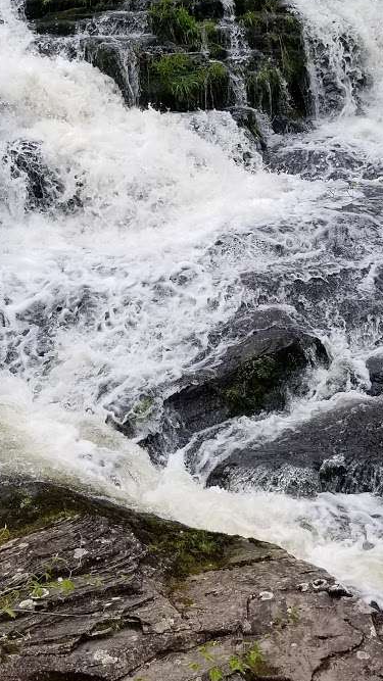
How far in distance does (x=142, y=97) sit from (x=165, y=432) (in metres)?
4.35

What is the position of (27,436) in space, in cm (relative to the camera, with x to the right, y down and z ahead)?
(-96, 55, 557)

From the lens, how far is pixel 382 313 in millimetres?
6508

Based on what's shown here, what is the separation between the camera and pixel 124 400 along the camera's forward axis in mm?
5900

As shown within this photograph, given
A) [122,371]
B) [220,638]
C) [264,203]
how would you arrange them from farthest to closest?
[264,203] > [122,371] > [220,638]

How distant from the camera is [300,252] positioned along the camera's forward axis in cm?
705

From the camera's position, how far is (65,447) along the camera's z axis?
215 inches

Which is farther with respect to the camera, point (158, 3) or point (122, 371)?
point (158, 3)

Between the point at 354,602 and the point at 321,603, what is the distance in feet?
0.46

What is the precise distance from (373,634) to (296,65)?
6.74 metres

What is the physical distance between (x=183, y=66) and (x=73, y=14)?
4.95ft

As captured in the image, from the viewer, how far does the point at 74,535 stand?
433 centimetres

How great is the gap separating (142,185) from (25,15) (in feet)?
8.96

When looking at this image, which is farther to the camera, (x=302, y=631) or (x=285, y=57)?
(x=285, y=57)

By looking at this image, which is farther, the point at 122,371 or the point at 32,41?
the point at 32,41

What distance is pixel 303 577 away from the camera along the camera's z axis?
4.14m

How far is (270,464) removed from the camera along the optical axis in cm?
535

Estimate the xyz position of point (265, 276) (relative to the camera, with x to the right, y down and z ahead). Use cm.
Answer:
(52, -47, 682)

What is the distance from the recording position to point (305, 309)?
256 inches

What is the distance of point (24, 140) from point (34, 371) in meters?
2.77

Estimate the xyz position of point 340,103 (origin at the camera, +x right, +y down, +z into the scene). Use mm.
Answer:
(1491, -2383, 9460)

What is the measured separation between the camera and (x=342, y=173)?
27.5ft

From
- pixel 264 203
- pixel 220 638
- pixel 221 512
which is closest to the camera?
pixel 220 638
